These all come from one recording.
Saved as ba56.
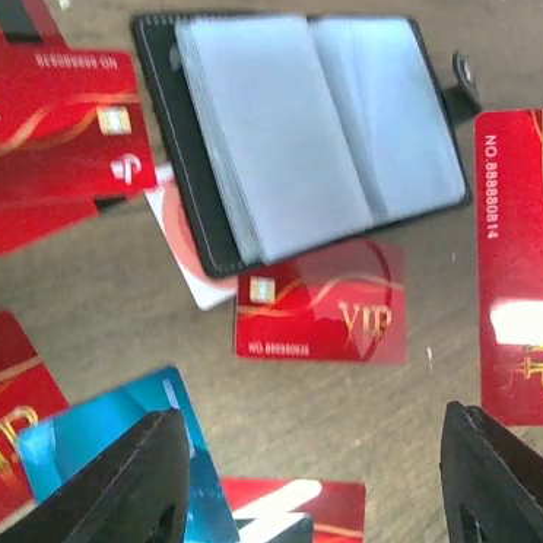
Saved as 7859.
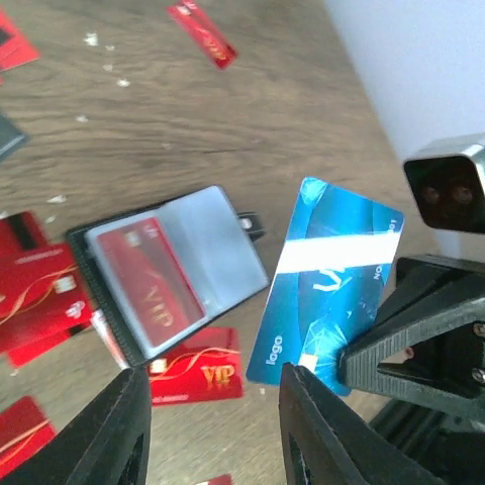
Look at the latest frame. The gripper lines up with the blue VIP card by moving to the right.
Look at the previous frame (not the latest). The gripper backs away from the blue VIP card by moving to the right.
